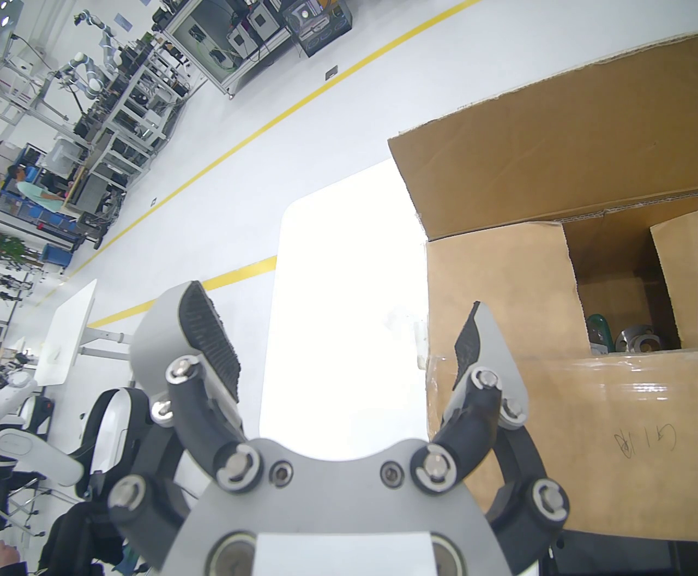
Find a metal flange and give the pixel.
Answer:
(641,338)

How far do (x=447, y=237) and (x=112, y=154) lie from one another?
212.86 inches

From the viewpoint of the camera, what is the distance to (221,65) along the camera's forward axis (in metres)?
2.73

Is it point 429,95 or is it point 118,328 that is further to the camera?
point 118,328

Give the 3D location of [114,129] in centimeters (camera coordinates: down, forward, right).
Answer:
(-235.5, 353.5, -329.4)

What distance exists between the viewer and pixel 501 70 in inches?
47.65

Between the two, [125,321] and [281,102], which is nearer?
[281,102]

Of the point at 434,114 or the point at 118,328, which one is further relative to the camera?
the point at 118,328

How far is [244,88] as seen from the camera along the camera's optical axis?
2899 mm

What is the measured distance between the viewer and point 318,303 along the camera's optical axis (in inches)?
21.58

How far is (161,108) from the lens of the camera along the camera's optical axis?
3879 millimetres

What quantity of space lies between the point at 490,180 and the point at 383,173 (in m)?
0.38

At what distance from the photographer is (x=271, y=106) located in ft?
7.76

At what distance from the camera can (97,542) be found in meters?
1.09

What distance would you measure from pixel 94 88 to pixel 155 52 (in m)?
1.26

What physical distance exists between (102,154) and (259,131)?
3.24 meters

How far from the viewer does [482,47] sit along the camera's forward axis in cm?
131.4

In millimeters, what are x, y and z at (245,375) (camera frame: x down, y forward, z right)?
(476, 1465, -535)
